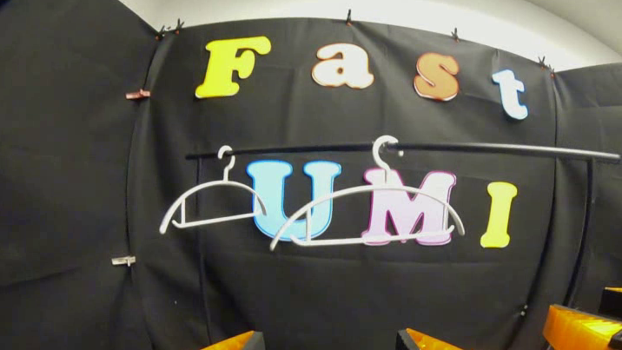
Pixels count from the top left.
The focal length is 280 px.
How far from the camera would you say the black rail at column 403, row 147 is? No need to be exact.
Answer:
~17in
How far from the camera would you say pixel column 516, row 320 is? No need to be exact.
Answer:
~35in
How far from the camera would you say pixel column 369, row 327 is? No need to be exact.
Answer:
~36in
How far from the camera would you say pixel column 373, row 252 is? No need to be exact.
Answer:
~37in
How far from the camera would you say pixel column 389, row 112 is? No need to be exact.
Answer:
~39in
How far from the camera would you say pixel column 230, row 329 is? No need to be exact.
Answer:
~37in
